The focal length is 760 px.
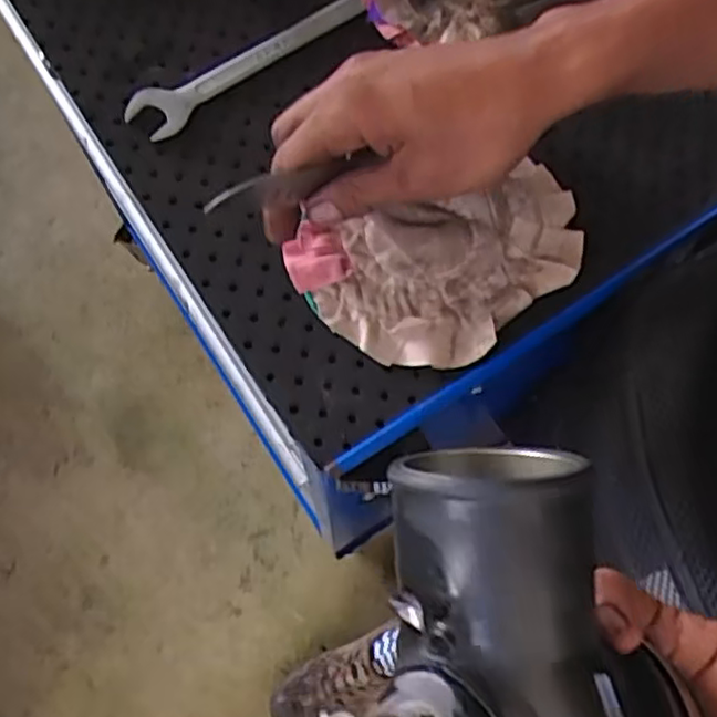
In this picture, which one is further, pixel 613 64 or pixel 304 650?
pixel 304 650

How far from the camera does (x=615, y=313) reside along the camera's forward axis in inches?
16.93

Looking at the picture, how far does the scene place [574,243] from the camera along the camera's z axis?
1.444ft

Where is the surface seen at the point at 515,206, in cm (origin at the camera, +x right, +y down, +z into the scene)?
(9.0, -8.8, 43.4)

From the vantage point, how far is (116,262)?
1.426m

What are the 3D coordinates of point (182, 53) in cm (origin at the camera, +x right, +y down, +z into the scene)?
(-11.5, -19.8, 48.4)

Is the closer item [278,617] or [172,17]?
[172,17]

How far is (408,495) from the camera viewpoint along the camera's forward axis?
0.649 ft

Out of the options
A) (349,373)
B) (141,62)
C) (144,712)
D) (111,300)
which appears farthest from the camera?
(111,300)

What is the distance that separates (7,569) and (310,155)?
4.035 ft

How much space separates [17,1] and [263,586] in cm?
102.3

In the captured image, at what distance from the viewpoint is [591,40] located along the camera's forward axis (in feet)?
1.107

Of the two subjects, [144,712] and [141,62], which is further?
[144,712]

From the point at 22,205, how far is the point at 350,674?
109.8cm

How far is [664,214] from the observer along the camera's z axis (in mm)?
456

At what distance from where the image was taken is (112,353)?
145.0 cm

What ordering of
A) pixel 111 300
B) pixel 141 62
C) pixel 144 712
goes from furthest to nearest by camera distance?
pixel 111 300 > pixel 144 712 > pixel 141 62

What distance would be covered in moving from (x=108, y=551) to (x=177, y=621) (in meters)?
0.174

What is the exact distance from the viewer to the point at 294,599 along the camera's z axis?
1302 millimetres

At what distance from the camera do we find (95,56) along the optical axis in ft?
1.584

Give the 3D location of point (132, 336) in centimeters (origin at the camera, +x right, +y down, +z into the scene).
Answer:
(-42.7, -4.2, 143.8)

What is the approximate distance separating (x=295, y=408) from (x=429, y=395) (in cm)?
7.3

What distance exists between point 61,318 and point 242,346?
1.145 metres
